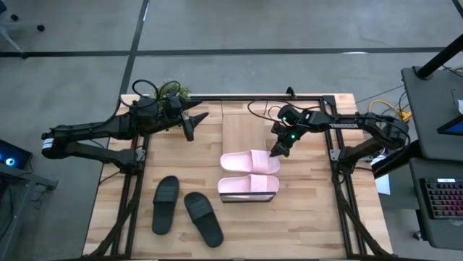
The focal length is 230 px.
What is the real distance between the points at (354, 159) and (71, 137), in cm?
96.2
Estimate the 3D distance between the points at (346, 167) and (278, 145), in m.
0.29
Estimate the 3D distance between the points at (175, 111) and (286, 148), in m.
0.44
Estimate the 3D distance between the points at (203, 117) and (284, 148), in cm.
33.2
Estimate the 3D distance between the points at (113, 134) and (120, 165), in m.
0.27
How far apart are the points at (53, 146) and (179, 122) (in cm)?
37.3
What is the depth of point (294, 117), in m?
0.87
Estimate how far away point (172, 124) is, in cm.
71.8
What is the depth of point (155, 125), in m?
0.69
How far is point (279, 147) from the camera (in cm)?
86.9
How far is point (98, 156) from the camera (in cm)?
82.1
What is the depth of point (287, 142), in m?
0.92
